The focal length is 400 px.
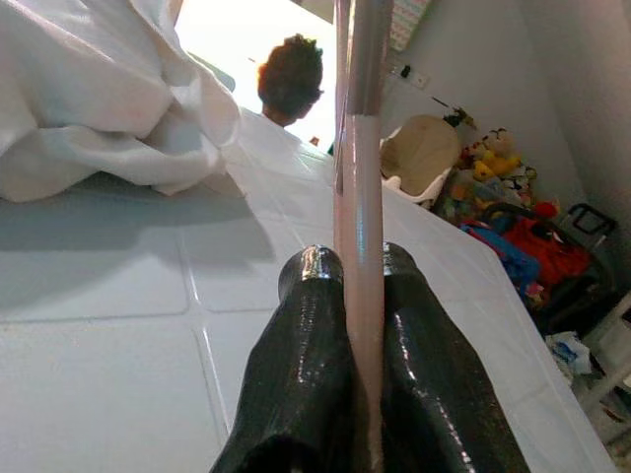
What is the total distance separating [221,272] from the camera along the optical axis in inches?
9.11

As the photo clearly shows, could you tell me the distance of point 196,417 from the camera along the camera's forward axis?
0.15 meters

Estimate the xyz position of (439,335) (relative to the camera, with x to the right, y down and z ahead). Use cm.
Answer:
(1.9, 1.6, 6.2)

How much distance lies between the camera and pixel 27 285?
0.16 metres

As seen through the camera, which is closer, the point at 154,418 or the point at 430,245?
the point at 154,418

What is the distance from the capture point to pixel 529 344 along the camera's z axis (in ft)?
1.39

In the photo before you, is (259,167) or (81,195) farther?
(259,167)

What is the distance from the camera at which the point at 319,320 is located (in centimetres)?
6.3

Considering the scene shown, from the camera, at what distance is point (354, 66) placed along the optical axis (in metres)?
0.08

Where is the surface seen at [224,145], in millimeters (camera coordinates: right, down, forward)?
(-65, -61, 284)

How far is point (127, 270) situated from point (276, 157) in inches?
13.35

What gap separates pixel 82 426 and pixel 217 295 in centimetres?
9.4

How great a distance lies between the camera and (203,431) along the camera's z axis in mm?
144

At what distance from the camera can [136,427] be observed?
0.438 ft

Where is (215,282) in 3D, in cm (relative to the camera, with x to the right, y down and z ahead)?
(-5.5, 2.8, 22.1)

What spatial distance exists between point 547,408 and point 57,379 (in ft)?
1.16

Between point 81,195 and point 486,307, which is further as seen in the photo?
point 486,307

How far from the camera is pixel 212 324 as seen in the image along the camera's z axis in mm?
192

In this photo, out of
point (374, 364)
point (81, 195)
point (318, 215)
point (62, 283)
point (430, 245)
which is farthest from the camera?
point (430, 245)

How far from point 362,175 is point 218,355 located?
13.3 centimetres

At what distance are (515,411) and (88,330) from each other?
0.30m

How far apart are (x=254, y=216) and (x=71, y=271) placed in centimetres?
16.0

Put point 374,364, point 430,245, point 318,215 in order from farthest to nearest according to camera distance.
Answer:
point 430,245, point 318,215, point 374,364
